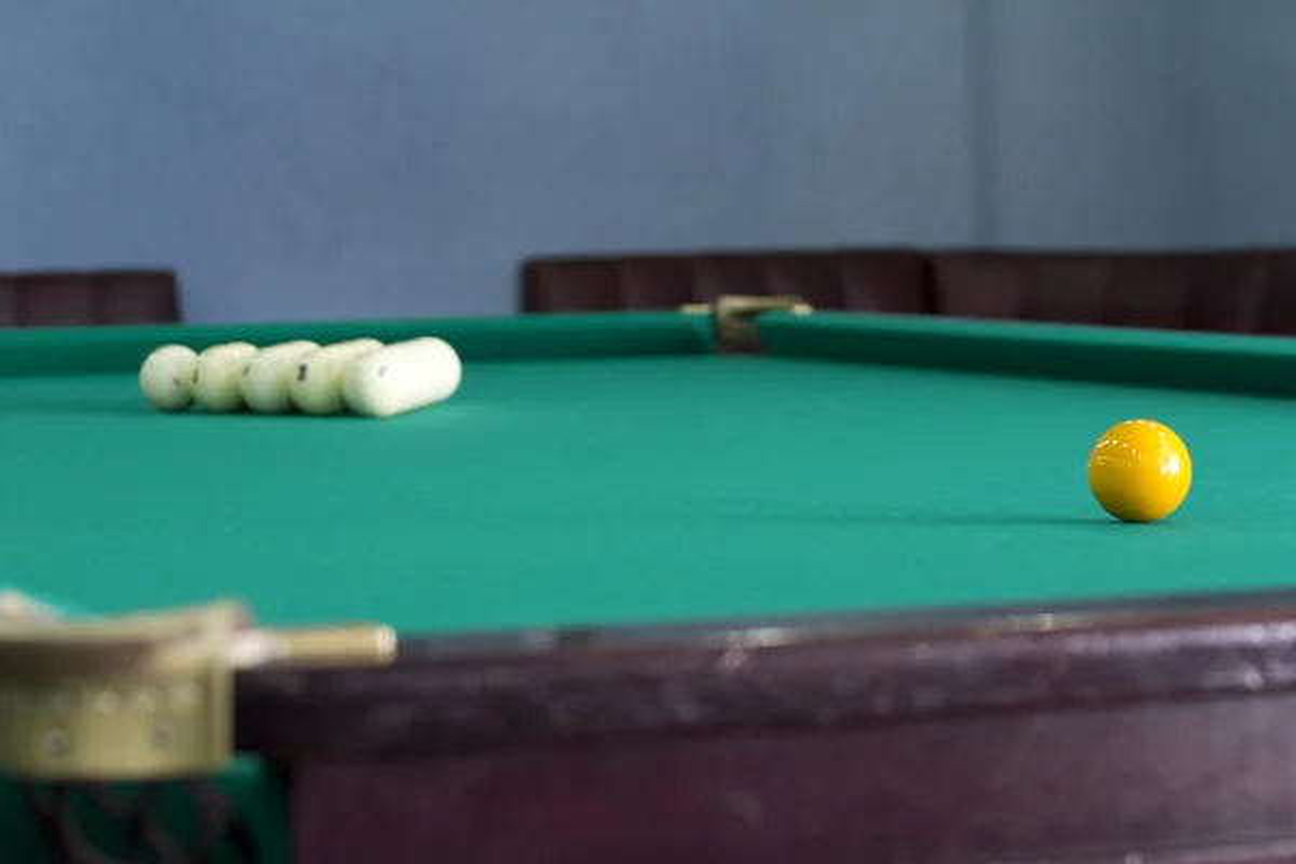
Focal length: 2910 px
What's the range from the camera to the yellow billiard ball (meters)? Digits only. 2.05
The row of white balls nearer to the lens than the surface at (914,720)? No.
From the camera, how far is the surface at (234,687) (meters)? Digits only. 1.62
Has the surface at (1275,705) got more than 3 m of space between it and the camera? No.
